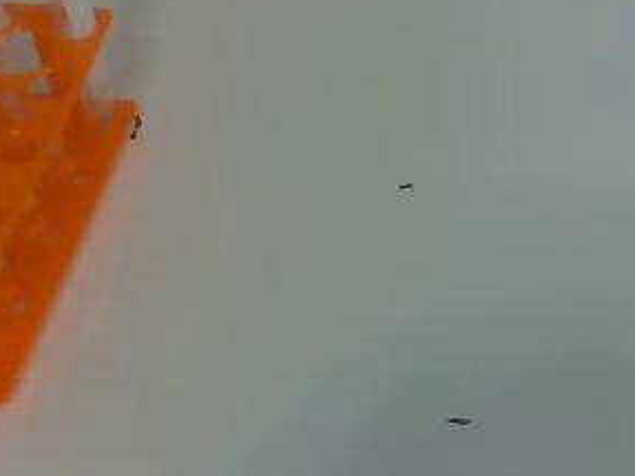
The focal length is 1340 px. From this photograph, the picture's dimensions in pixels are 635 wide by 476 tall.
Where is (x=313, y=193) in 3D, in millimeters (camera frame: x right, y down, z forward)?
(-2, -18, 549)

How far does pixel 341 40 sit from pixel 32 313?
0.20m

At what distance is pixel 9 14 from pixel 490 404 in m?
0.24

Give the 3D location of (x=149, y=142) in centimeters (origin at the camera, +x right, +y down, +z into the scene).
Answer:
(-7.0, -3.9, 57.7)

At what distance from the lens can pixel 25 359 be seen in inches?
19.44

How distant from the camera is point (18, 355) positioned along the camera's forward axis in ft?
1.61

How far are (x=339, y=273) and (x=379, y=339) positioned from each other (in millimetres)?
37

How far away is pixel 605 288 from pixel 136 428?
179 mm

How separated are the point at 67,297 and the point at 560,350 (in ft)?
0.61

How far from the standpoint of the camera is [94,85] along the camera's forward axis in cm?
55.4

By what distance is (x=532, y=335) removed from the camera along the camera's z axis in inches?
19.18

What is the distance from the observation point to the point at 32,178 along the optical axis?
0.49m

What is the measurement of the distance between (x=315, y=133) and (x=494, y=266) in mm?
106

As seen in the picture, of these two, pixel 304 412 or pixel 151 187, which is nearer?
pixel 304 412

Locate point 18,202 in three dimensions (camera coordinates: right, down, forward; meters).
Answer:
(-0.103, -0.012, 0.485)

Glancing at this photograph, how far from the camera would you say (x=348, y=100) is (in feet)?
1.93

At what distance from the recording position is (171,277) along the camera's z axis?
522mm

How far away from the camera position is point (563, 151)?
0.55 m

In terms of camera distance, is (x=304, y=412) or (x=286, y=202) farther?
(x=286, y=202)

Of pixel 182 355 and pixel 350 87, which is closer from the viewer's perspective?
pixel 182 355

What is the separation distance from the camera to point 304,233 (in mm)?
533
